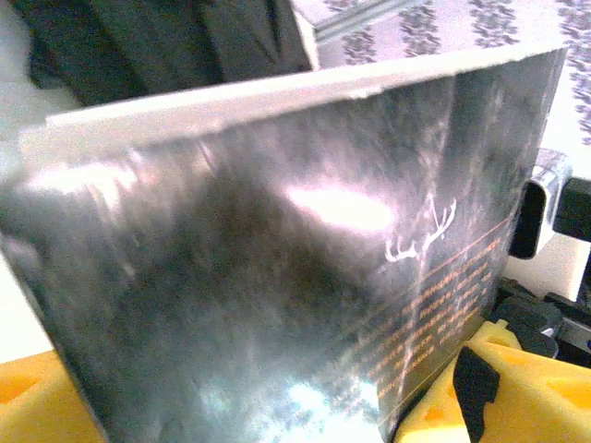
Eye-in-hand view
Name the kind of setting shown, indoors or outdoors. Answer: Indoors
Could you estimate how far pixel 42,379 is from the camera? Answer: 69 mm
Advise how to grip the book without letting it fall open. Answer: Hold both covers firmly closed
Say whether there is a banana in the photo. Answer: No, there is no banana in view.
